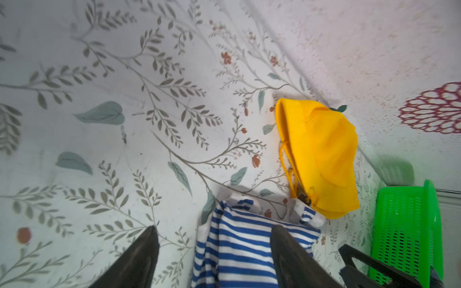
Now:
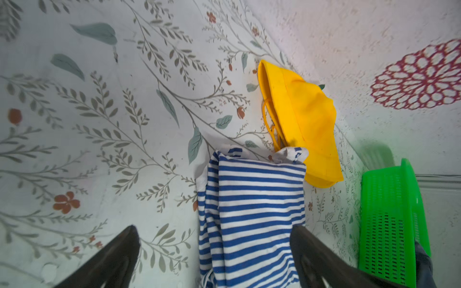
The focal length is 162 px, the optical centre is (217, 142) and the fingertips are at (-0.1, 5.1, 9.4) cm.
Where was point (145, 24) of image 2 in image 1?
[154, 89]
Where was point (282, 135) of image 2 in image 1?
[299, 179]
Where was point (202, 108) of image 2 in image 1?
[216, 168]
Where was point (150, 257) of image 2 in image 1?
out of view
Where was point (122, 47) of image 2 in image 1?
[130, 123]
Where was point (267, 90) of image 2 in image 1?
[285, 131]
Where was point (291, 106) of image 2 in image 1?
[310, 145]
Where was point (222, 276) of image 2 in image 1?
out of view
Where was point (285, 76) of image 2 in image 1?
[305, 110]
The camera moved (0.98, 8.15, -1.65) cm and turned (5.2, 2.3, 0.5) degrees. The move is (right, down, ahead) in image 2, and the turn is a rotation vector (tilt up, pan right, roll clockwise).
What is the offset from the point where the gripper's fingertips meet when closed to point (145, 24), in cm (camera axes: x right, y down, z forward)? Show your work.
Match in image 1: (154, 89)
Lens distortion: small
Corrected for the turn = (154, 89) rotated by (-5.2, -2.3, -0.5) degrees = (148, 105)
Parallax in y = 105 - 24 = 81 px
Pixels from centre = 105 - 142 = -37 px
Depth = (focal length · move down - pixels from centre · move ahead) / parallax = (162 · 8.15 - (-37) · (-1.65)) / 81 = (1320.3 - 61.05) / 81 = 1259.25 / 81 = 15.5 cm
Right of the camera ≈ -7.0 cm
Down from the camera ≈ -10.6 cm
Offset = (right, down, depth) - fingertips = (-7.0, -10.6, 15.5) - (-0.1, 5.1, 9.4) = (-6.9, -15.7, 6.1) cm
Between the fingers? no
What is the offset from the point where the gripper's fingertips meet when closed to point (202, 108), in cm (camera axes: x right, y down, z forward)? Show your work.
Match in image 1: (216, 168)
Lens distortion: small
Corrected for the turn = (216, 168) rotated by (-5.2, -2.3, -0.5) degrees = (210, 183)
Parallax in y = 183 - 108 = 75 px
Pixels from centre = 183 - 142 = 41 px
Depth = (focal length · move down - pixels from centre · move ahead) / parallax = (162 · 8.15 - 41 · (-1.65)) / 75 = (1320.3 - (-67.65)) / 75 = 1387.95 / 75 = 18.5 cm
Right of the camera ≈ -1.7 cm
Down from the camera ≈ -3.7 cm
Offset = (right, down, depth) - fingertips = (-1.7, -3.7, 18.5) - (-0.1, 5.1, 9.4) = (-1.6, -8.8, 9.1) cm
Between the fingers? no
